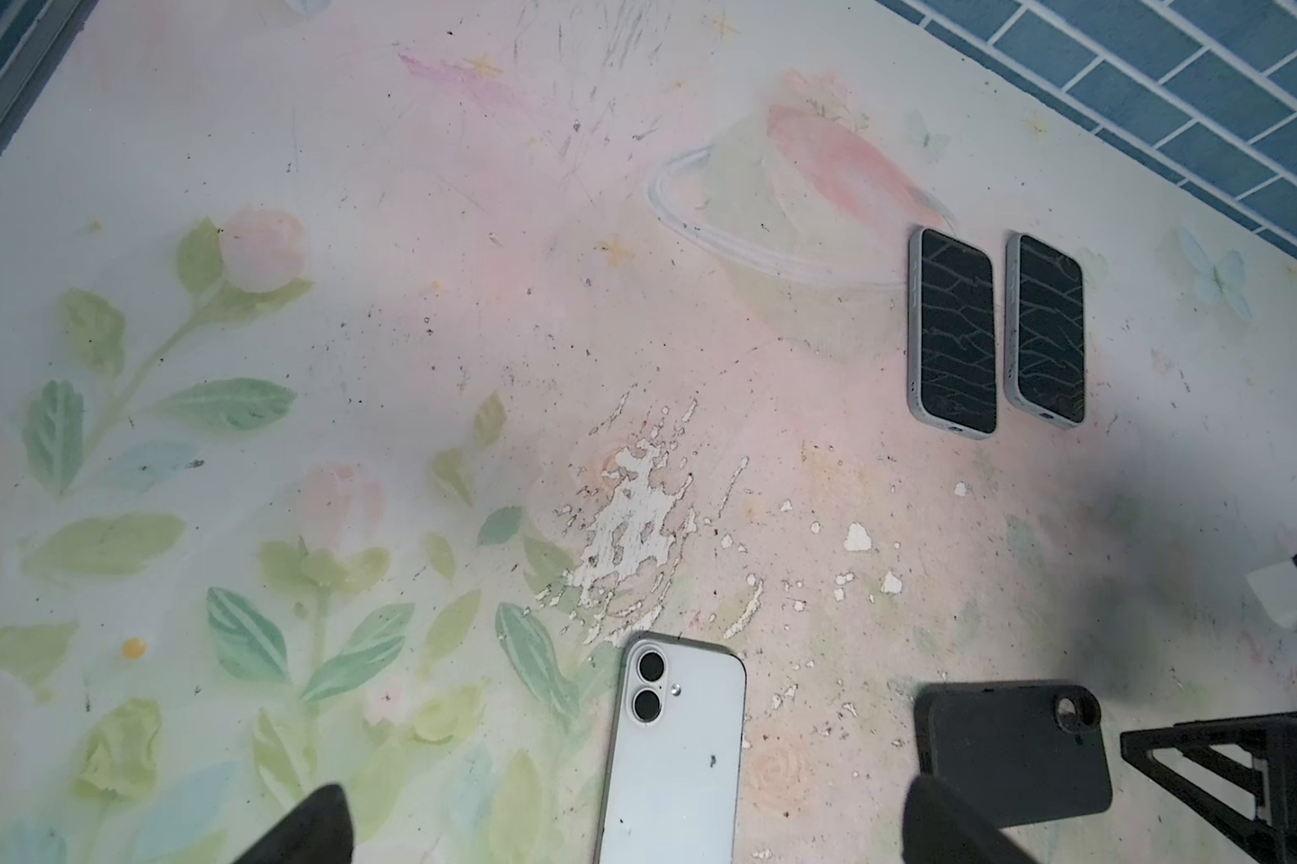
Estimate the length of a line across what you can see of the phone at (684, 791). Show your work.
Actual span ≈ 7.2 cm
Edges: (607, 783), (736, 797)
Apparent span = √((736 − 607)² + (797 − 783)²) = 130 px
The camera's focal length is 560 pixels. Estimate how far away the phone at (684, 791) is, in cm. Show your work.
Depth = focal length × actual span / apparent span = 560 × 7.2 / 130 = 31.0 cm
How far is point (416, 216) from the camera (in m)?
0.320
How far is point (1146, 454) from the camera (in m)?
0.475
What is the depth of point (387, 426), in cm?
29.0
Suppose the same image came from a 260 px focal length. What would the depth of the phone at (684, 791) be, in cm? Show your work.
Depth = focal length × actual span / apparent span = 260 × 7.2 / 130 = 14.4 cm
